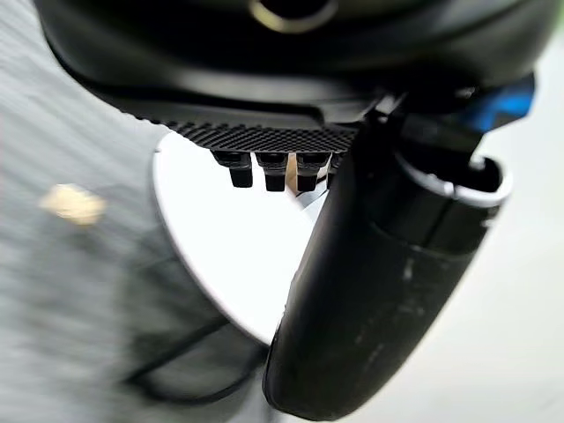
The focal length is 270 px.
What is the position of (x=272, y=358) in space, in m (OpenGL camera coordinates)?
(-0.009, -0.050, -0.101)

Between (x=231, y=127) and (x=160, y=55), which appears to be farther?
(x=231, y=127)

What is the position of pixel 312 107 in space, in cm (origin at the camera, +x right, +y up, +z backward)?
(0.3, 2.3, -5.3)

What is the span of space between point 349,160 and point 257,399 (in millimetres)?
1011

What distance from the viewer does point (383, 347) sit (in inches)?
2.71

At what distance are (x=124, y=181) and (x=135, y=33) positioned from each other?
113.6 cm

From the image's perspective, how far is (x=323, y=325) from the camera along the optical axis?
2.85 inches

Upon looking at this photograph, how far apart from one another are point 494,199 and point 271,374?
92 millimetres

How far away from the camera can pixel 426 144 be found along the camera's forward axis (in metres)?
0.051

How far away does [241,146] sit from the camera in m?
0.094

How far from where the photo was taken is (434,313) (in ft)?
0.204

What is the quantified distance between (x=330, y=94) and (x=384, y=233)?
2.8 centimetres

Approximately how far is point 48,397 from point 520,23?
771 millimetres

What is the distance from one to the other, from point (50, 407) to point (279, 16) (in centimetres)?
74.8

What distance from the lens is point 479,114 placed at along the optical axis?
0.046 m

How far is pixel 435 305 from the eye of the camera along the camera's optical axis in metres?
0.060

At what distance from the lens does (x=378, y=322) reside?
0.065m

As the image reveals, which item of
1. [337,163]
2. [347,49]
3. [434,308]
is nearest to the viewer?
[347,49]

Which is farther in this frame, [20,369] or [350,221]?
[20,369]

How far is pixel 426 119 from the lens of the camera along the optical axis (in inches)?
1.94

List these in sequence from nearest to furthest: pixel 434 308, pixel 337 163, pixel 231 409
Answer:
1. pixel 434 308
2. pixel 337 163
3. pixel 231 409

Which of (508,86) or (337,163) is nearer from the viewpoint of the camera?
(508,86)

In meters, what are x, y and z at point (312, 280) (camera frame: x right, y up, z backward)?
(0.004, -0.015, -0.071)
